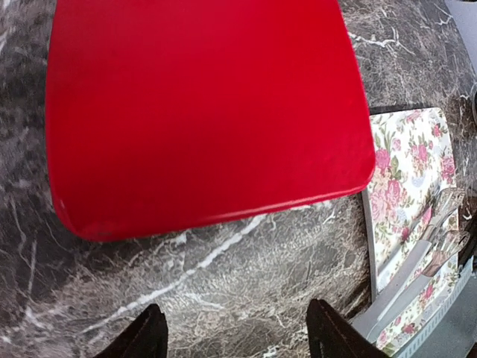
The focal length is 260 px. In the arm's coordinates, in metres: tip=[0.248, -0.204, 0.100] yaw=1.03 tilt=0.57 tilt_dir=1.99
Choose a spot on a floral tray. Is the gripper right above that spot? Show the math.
Floral tray: at (414, 158)
Spot straight below the gripper: (194, 261)
Gap right in the image ≈ 0.262 m
Gap up in the image ≈ 0.083 m
Image right, in the arm's axes = (cos(yaw), sin(yaw)) = (cos(1.03), sin(1.03)) = (0.515, 0.857)
Image up, in the arm's axes = (-sin(yaw), cos(yaw)) = (-0.857, 0.515)
Move = gap right * image right + gap up * image up = 0.262 * (0.515, 0.857) + 0.083 * (-0.857, 0.515) = (0.064, 0.267) m
Goal = tip + move = (0.248, -0.204) + (0.064, 0.267) = (0.312, 0.063) m
Distance to move = sqrt(0.064^2 + 0.267^2) = 0.275 m
Lined up (within 0.02 m)? 0.275 >= 0.02, so no
